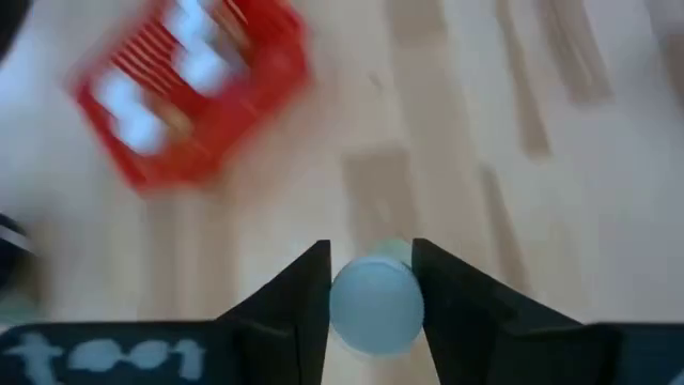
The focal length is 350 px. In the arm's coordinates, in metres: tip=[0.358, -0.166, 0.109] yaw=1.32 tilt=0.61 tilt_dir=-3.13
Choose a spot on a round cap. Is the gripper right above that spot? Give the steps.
Round cap: at (374, 320)
Spot straight below the gripper: (376, 256)
Error right in the picture ≈ 0.000 m
Error up in the picture ≈ -0.017 m
Picture right, in the arm's axes = (cos(yaw), sin(yaw)) = (cos(1.32), sin(1.32)) = (0.248, 0.969)
Picture up, in the arm's axes = (-sin(yaw), cos(yaw)) = (-0.969, 0.248)
Move = error right × picture right + error up × picture up = 0.000 × (0.248, 0.969) + (-0.017) × (-0.969, 0.248) = (0.016, -0.004) m
New position = tip + move = (0.358, -0.166) + (0.016, -0.004) = (0.374, -0.170) m
Distance to move = √(0.016² + (-0.004)²) = 0.016 m
Lined up (within 0.02 m)? 0.016 < 0.02, so yes
